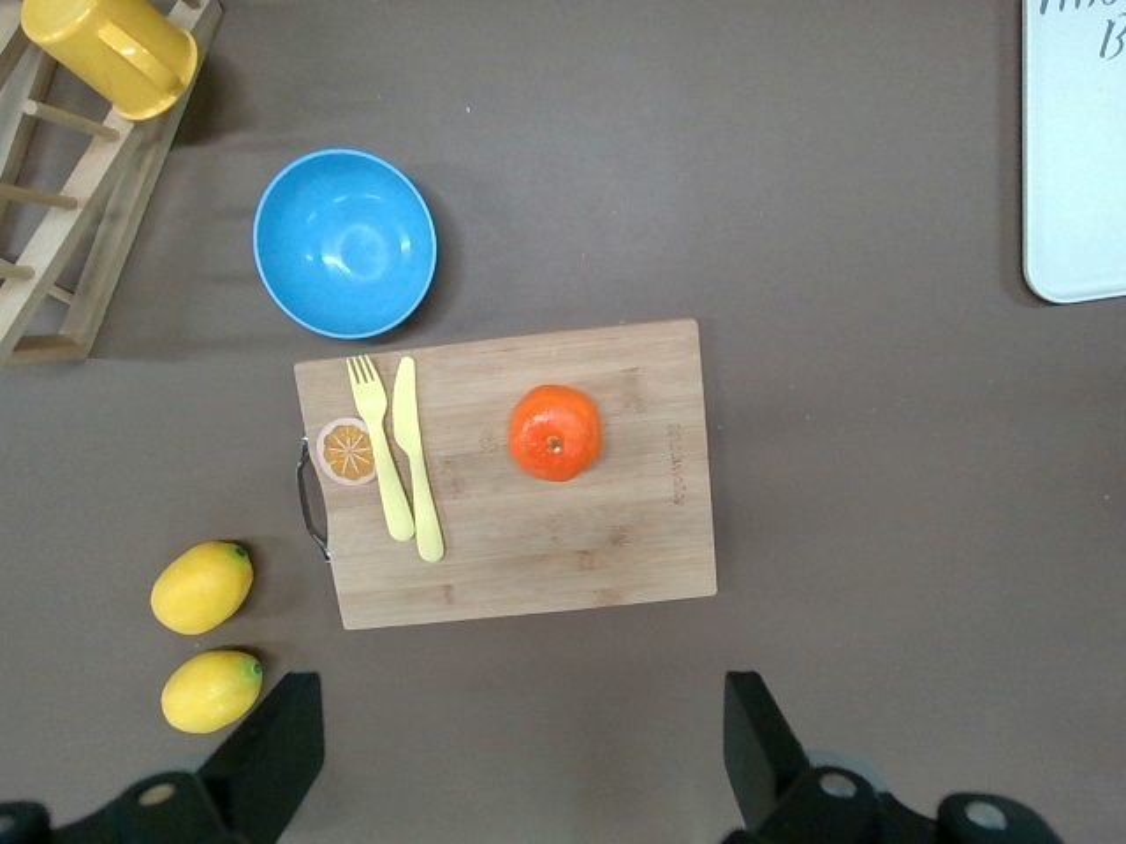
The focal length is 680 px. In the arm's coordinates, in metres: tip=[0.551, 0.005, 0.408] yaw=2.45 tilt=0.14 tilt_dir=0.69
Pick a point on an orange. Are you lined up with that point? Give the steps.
Orange: pixel (556, 422)
Going straight down, the gripper lands at: (566, 409)
Gap right in the image ≈ -0.007 m
Gap up in the image ≈ -0.009 m
Image right, in the arm's axes = (cos(yaw), sin(yaw)) = (cos(2.45), sin(2.45)) = (-0.770, 0.638)
Image up, in the arm's axes = (-sin(yaw), cos(yaw)) = (-0.638, -0.770)
Move = gap right · image right + gap up · image up = -0.007 · (-0.770, 0.638) + (-0.009) · (-0.638, -0.770) = (0.011, 0.002) m
New position = tip + move = (0.551, 0.005) + (0.011, 0.002) = (0.562, 0.007) m
Distance to move = √(0.011² + 0.002²) = 0.011 m
Lined up (within 0.02 m)? 0.011 < 0.02, so yes
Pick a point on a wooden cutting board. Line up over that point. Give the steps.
Wooden cutting board: pixel (620, 535)
Going straight down, the gripper lands at: (566, 409)
Gap right in the image ≈ 0.041 m
Gap up in the image ≈ -0.118 m
Image right, in the arm's axes = (cos(yaw), sin(yaw)) = (cos(2.45), sin(2.45)) = (-0.770, 0.638)
Image up, in the arm's axes = (-sin(yaw), cos(yaw)) = (-0.638, -0.770)
Move = gap right · image right + gap up · image up = 0.041 · (-0.770, 0.638) + (-0.118) · (-0.638, -0.770) = (0.044, 0.117) m
New position = tip + move = (0.551, 0.005) + (0.044, 0.117) = (0.595, 0.122) m
Distance to move = √(0.044² + 0.117²) = 0.125 m
Already lined up (within 0.02 m)? 0.125 ≥ 0.02, so no
